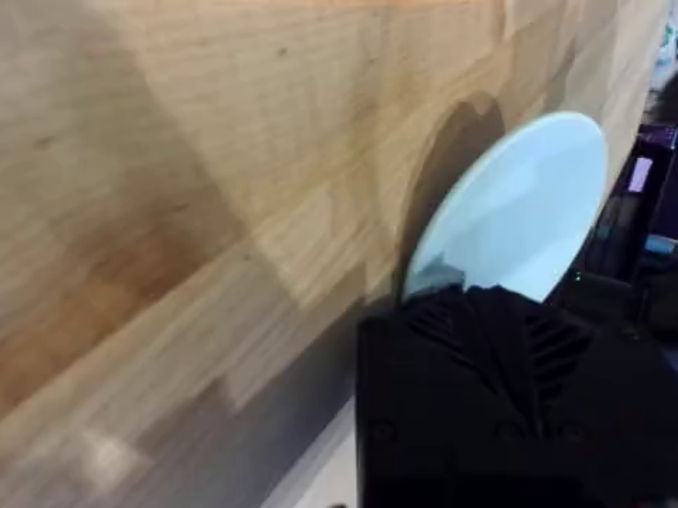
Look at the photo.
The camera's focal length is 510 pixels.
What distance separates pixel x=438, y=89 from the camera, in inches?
about 7 in
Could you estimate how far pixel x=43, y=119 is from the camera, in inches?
about 3 in
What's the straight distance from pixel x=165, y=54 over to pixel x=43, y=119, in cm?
about 2 cm
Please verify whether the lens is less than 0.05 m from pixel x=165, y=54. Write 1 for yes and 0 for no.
0
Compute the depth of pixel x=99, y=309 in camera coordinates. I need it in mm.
about 83 mm
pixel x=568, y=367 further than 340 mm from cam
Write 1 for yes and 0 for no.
0
